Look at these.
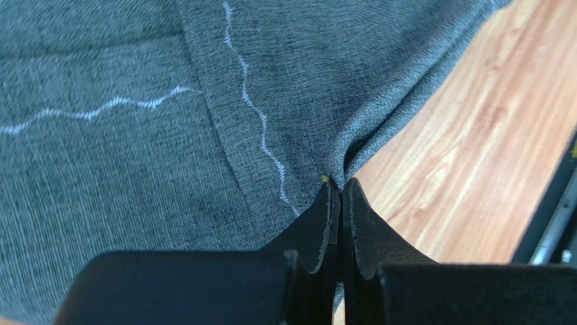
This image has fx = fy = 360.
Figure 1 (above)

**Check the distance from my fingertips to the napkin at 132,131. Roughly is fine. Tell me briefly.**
It measures 0.09 m.

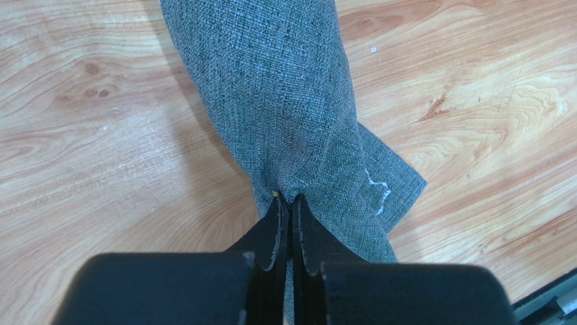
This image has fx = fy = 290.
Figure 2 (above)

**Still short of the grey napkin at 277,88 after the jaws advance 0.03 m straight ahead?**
No.

